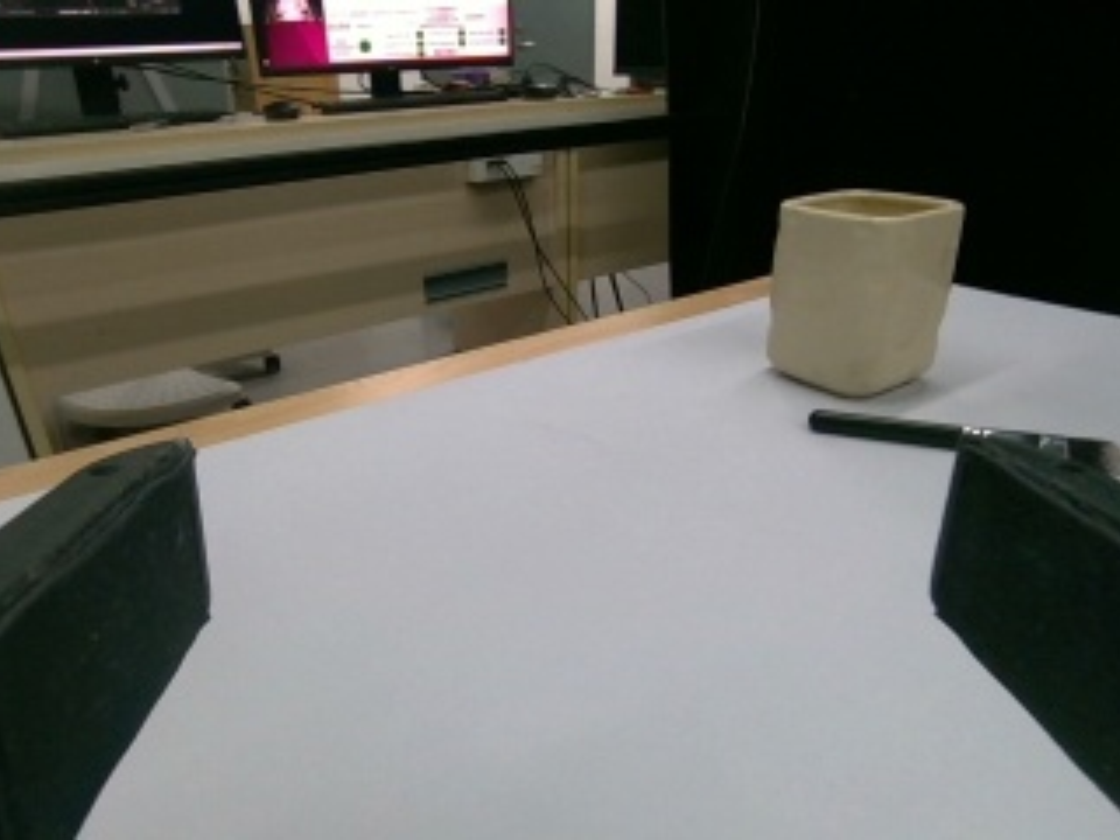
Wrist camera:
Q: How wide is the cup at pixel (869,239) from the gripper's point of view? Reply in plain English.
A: The cup at pixel (869,239) is roughly 10.0 cm across.
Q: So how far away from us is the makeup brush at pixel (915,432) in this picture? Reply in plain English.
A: The z-distance from the camera to the makeup brush at pixel (915,432) is 39.6 cm.
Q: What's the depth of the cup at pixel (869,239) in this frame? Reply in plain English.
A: The cup at pixel (869,239) has a depth from the camera of 41.0 cm.
